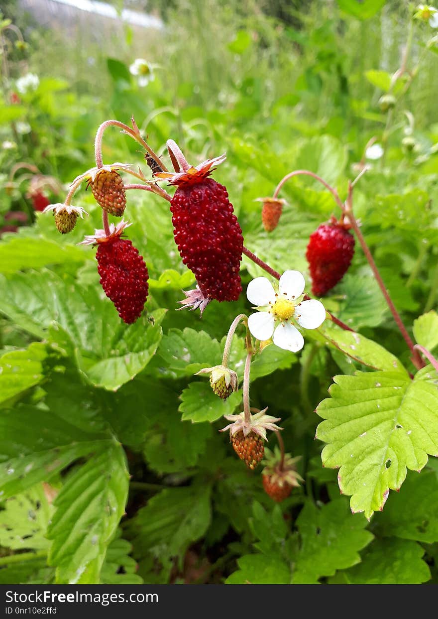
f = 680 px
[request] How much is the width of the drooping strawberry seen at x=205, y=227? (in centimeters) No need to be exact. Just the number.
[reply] 1
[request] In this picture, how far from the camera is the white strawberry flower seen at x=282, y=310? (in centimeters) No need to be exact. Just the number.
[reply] 13
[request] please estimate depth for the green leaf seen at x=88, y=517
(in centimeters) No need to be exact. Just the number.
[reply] 15
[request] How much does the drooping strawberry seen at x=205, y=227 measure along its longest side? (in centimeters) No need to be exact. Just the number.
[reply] 3
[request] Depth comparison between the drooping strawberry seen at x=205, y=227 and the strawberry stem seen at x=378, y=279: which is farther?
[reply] strawberry stem
